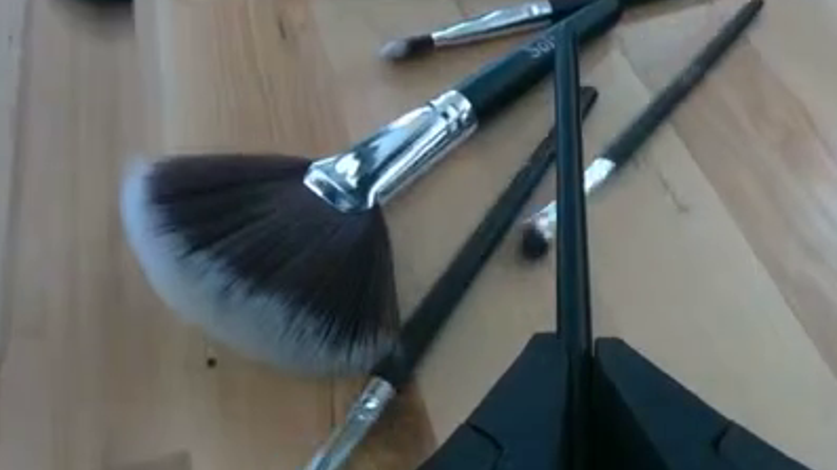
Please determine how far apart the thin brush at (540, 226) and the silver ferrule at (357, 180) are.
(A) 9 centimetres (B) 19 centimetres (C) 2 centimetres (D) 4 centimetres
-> D
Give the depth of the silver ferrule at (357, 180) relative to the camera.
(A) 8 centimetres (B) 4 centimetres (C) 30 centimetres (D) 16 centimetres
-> D
